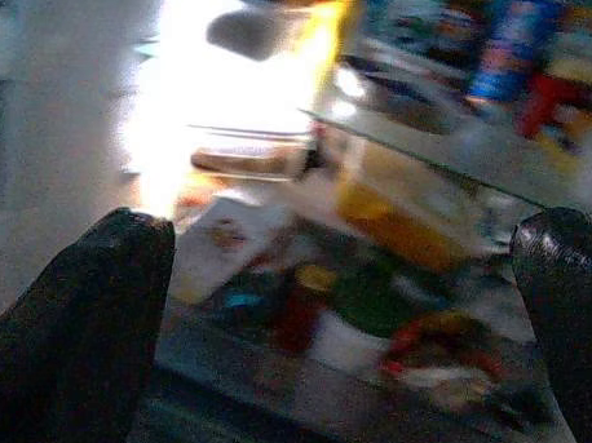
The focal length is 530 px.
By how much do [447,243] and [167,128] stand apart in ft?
1.014

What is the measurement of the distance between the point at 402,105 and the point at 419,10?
22.6 centimetres

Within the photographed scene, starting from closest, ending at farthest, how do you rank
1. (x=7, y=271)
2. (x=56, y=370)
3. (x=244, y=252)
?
(x=56, y=370), (x=7, y=271), (x=244, y=252)

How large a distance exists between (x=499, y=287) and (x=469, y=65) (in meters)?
0.291

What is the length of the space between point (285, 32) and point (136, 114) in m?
0.165

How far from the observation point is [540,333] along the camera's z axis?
0.312 ft

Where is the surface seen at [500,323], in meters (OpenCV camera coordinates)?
(0.205, 0.102, 0.526)

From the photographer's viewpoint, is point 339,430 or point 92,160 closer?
point 92,160

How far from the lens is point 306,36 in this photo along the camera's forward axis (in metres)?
0.604

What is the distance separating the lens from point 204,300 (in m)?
0.570

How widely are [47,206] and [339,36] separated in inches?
14.96

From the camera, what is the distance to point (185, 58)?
19.48 inches

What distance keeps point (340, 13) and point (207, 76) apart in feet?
0.660

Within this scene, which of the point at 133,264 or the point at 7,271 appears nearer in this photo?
the point at 133,264

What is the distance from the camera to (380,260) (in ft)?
1.831

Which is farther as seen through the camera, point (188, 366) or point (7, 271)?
point (188, 366)

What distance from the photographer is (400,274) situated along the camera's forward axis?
55.7 cm

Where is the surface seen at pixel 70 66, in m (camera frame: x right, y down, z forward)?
(-0.168, -0.116, 0.388)

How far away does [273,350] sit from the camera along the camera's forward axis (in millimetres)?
575

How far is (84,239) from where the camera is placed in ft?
0.266

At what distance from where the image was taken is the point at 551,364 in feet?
0.301

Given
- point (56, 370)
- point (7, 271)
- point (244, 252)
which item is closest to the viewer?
point (56, 370)

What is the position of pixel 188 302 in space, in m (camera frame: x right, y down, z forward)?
(-0.117, 0.088, 0.577)
